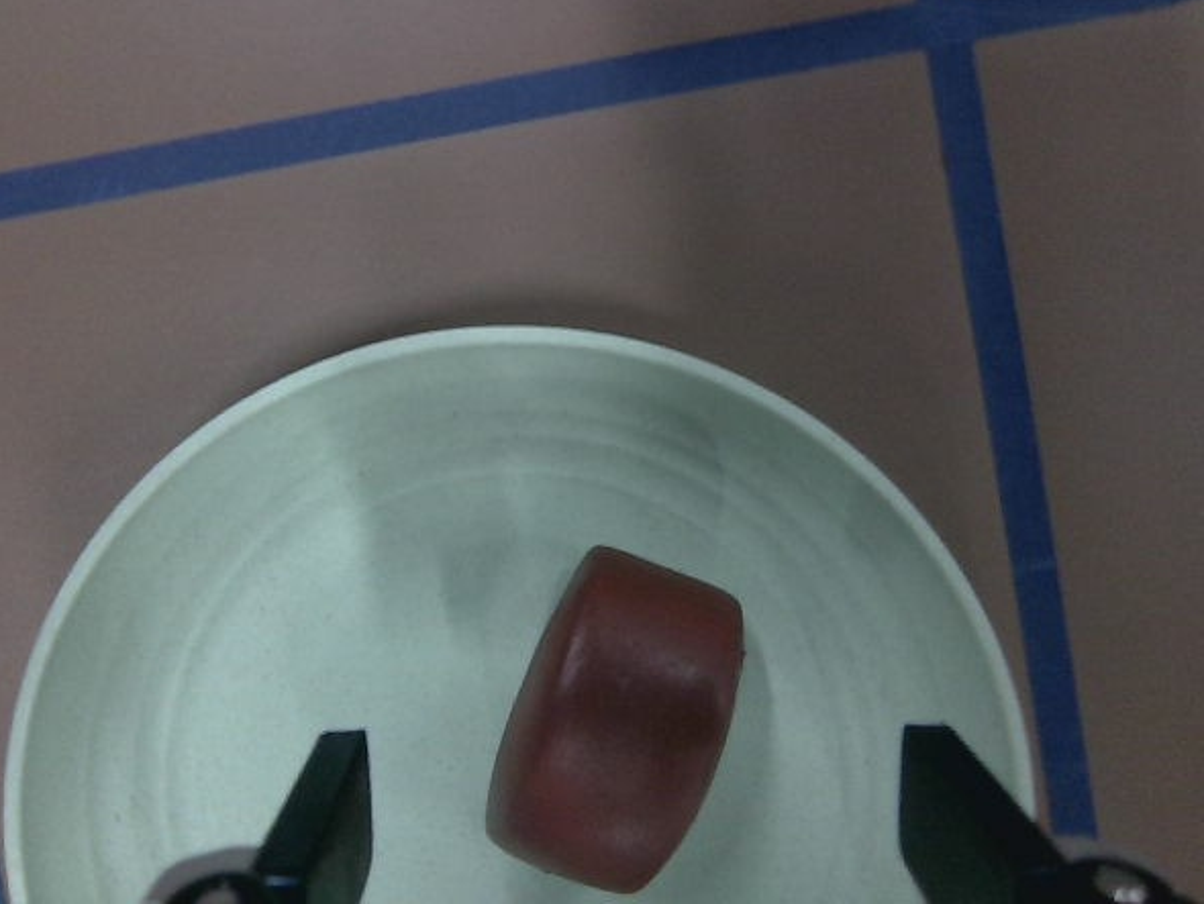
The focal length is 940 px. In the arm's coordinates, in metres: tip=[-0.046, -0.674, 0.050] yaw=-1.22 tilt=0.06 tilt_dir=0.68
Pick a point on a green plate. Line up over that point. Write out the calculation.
Green plate: at (354, 551)
Going straight down, the gripper lands at: (627, 740)
Offset right in the picture ≈ -0.056 m
Offset up in the picture ≈ 0.027 m
Picture right, in the arm's axes = (cos(yaw), sin(yaw)) = (cos(-1.22), sin(-1.22)) = (0.344, -0.939)
Picture up, in the arm's axes = (-sin(yaw), cos(yaw)) = (0.939, 0.344)
Move = offset right × picture right + offset up × picture up = -0.056 × (0.344, -0.939) + 0.027 × (0.939, 0.344) = (0.006, 0.062) m
New position = tip + move = (-0.046, -0.674) + (0.006, 0.062) = (-0.040, -0.612) m
Length of the move = √(0.006² + 0.062²) = 0.062 m
Lined up before moving (within 0.02 m)? 0.062 ≥ 0.02, so no
